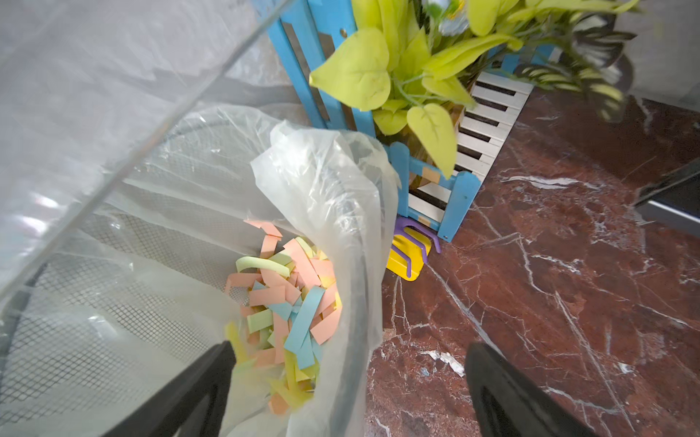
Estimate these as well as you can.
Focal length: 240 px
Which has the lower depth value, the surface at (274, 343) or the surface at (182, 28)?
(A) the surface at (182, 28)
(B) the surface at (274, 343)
A
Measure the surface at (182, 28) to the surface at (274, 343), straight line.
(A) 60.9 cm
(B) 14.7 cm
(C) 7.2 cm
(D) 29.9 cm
D
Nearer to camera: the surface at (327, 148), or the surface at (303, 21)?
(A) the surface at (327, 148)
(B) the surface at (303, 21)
A
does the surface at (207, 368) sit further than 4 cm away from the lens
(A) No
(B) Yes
B
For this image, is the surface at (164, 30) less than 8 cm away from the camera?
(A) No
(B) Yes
A
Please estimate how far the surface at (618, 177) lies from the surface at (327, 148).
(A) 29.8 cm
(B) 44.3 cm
B
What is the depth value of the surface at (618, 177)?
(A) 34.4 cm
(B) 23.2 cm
A
